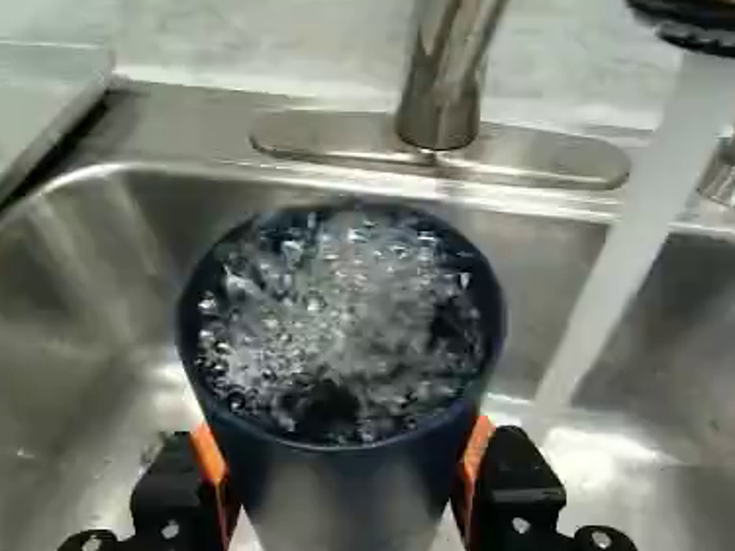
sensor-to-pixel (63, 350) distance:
33.5 centimeters.
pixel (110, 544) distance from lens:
11.1 centimeters.
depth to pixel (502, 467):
12.4 centimeters.
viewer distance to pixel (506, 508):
12.0 centimeters.
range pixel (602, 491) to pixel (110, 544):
38.7 centimeters.
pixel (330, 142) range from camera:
33.6 centimeters.
